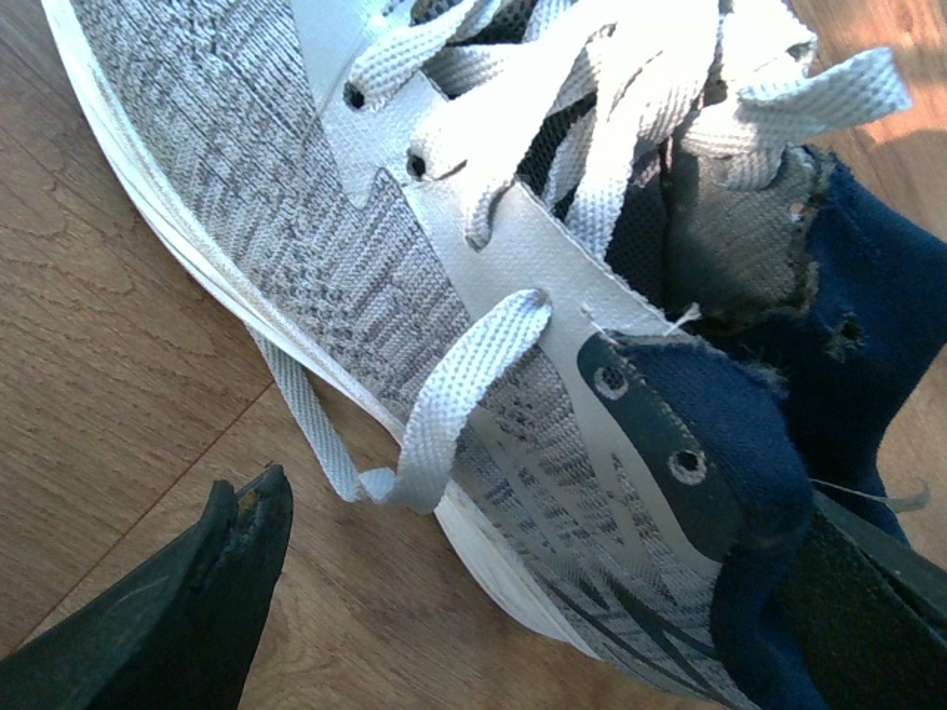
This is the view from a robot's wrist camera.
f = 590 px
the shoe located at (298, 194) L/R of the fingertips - Left.
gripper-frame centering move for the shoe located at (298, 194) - 0.038 meters to the left and 0.044 meters up.
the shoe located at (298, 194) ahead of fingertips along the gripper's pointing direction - 0.023 meters.
